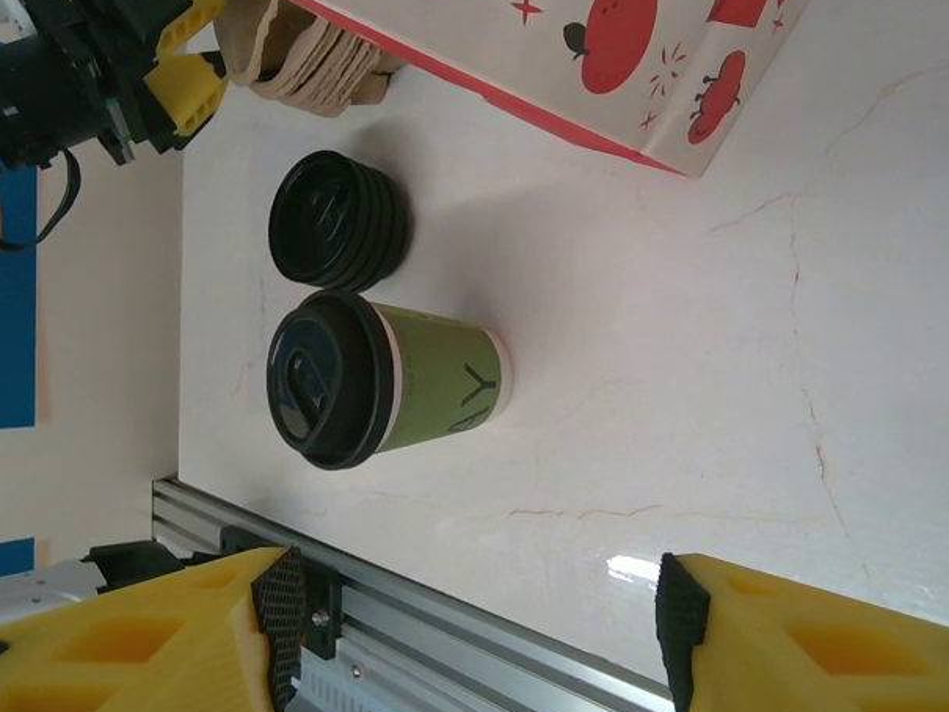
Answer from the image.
I need to center on the takeout coffee. Shift left or right? Return JSON.
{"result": "left"}

Going 4 inches along the direction the fingers point: short of the takeout coffee still? Return JSON.
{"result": true}

